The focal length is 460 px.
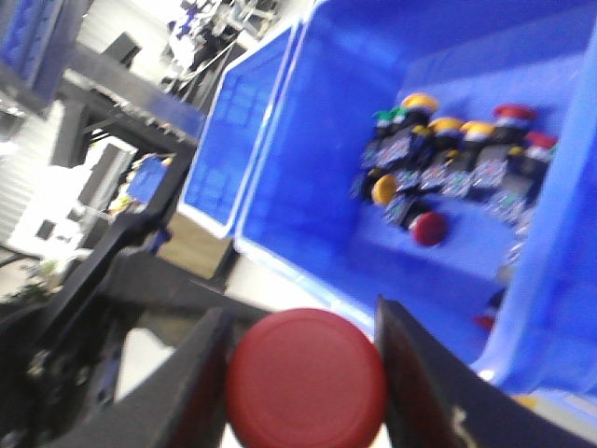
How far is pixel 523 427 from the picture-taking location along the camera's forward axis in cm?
6.4

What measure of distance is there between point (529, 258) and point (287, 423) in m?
0.160

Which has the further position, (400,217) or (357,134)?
(357,134)

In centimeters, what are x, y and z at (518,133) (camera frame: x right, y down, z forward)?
(20.3, -7.3, 42.3)

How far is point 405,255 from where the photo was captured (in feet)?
1.760

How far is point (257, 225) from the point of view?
1.920ft

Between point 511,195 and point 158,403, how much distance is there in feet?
1.259

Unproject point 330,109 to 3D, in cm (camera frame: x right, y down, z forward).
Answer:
(4.7, -13.9, 61.4)

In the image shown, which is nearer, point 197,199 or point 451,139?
point 451,139

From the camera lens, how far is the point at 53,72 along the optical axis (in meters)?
0.890

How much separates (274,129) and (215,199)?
47.5cm

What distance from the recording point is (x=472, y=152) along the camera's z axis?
1.504ft

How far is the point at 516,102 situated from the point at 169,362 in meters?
0.465

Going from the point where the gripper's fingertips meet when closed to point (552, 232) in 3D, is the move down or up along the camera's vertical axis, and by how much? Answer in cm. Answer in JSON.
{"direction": "up", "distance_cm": 2.3}

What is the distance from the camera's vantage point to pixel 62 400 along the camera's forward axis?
151 mm

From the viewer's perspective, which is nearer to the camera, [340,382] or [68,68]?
[340,382]

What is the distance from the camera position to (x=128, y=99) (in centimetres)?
100.8

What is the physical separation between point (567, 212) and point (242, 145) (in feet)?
2.917

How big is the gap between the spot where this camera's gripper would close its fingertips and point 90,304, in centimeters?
9.0

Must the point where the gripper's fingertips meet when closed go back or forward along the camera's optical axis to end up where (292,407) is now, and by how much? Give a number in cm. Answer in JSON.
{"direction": "back", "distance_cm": 2.0}

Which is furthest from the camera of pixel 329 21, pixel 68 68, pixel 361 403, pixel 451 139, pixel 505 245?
pixel 68 68

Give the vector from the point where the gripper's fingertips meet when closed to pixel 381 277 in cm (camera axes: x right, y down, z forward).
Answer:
(10.2, 4.6, 44.5)

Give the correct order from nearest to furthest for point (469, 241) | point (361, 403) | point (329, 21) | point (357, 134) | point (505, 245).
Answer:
point (361, 403)
point (505, 245)
point (469, 241)
point (329, 21)
point (357, 134)

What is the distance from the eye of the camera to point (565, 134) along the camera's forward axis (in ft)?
0.710

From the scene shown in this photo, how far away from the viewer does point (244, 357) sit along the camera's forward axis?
0.100 meters

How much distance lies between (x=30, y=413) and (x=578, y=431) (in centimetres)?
34.2

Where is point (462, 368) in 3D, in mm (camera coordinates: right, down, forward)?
(30, 27, 82)
